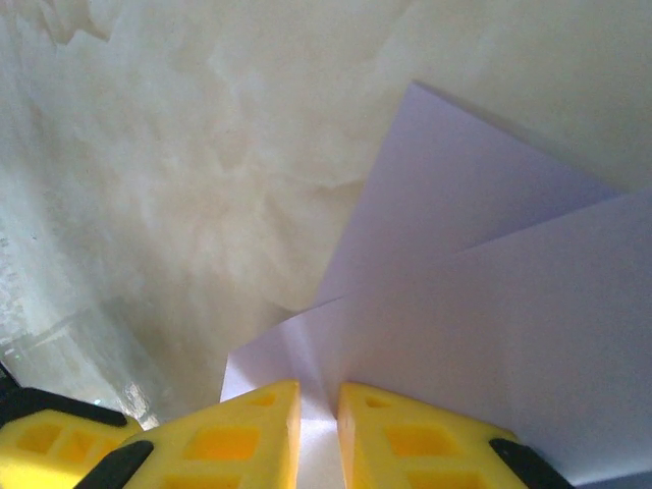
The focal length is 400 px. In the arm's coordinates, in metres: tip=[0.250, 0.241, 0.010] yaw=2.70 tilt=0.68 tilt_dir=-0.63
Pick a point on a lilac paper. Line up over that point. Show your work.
Lilac paper: at (479, 306)
Where the gripper would land: (328, 400)
Offset right in the image: about 0.031 m
Offset up in the image: about 0.033 m
Image right, in the arm's axes = (cos(yaw), sin(yaw)) = (cos(2.70), sin(2.70)) = (-0.904, 0.427)
Image up, in the arm's axes = (-sin(yaw), cos(yaw)) = (-0.427, -0.904)
Move = offset right * image right + offset up * image up = 0.031 * (-0.904, 0.427) + 0.033 * (-0.427, -0.904) = (-0.042, -0.017) m
Target = tip + move = (0.250, 0.241) + (-0.042, -0.017) = (0.208, 0.224) m
Length of the move = sqrt((-0.042)^2 + (-0.017)^2) = 0.045 m
Already lined up (within 0.02 m)? 0.045 >= 0.02, so no
